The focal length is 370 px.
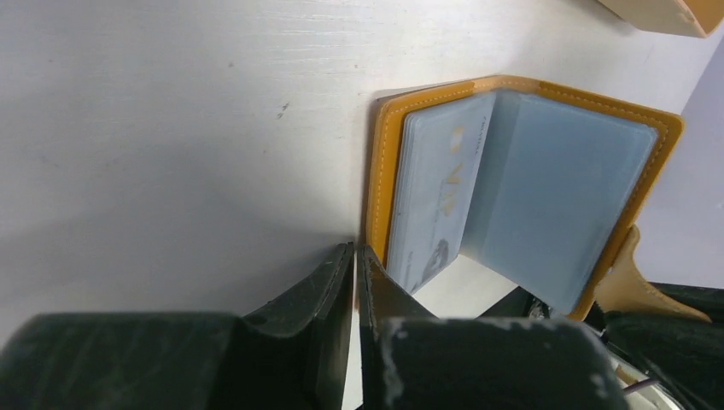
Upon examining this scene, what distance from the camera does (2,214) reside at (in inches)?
2.92

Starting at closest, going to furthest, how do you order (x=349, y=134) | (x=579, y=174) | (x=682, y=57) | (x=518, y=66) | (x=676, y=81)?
(x=349, y=134)
(x=579, y=174)
(x=518, y=66)
(x=682, y=57)
(x=676, y=81)

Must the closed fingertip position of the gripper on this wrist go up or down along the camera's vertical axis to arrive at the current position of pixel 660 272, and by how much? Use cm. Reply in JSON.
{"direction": "down", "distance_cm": 9.4}

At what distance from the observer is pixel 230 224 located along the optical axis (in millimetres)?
111

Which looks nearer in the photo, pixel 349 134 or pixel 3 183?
pixel 3 183

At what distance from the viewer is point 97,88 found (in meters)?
0.075

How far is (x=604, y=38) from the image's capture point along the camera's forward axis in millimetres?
232

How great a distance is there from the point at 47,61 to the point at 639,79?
40.0cm

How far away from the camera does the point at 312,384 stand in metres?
0.065

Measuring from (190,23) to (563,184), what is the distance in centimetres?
14.9

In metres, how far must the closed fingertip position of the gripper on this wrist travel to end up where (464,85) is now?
0.081

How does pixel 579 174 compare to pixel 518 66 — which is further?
pixel 518 66

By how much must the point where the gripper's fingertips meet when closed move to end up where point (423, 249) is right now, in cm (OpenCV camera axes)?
(3.1, 0.2, 2.2)

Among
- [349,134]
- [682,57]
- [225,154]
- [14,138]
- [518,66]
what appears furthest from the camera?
[682,57]

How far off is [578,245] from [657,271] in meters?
0.650

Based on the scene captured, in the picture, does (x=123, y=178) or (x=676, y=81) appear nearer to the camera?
(x=123, y=178)

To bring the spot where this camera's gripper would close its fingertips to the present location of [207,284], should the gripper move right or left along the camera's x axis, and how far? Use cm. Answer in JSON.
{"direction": "left", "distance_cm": 4.5}

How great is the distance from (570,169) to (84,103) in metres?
0.164

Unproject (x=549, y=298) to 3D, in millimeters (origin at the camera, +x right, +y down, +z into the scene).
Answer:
(89, 43, 179)

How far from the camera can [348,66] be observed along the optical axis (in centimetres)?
11.4

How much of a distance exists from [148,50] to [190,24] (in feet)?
0.036

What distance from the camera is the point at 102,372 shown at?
0.031 meters

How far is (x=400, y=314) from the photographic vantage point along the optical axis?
3.08 inches

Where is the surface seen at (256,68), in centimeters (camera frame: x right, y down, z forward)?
(-2.9, -3.6, 9.5)

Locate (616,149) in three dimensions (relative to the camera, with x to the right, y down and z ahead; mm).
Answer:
(96, -23, 141)

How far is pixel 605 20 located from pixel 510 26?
0.108 meters

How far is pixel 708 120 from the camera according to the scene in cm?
54.3
